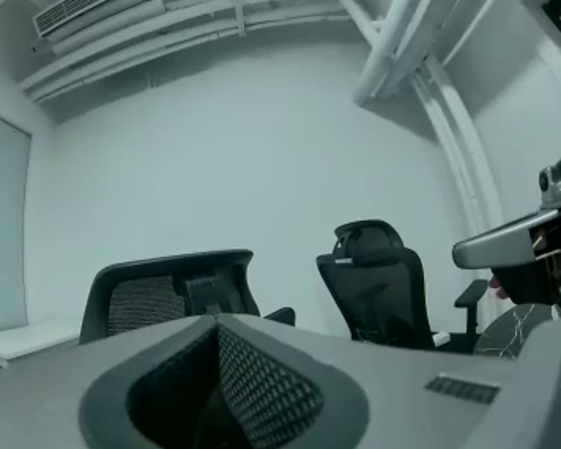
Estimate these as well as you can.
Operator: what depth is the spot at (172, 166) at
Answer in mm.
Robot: I'd estimate 1467 millimetres.
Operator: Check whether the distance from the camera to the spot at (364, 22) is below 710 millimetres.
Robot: No.
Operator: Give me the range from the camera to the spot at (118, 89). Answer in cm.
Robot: Somewhere near 149.4 centimetres.
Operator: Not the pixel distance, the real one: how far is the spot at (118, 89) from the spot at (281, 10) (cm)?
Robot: I'd say 145.8 centimetres.
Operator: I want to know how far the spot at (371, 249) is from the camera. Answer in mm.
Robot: Approximately 886 millimetres.
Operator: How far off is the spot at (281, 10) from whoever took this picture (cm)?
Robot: It's about 133.3 centimetres away.
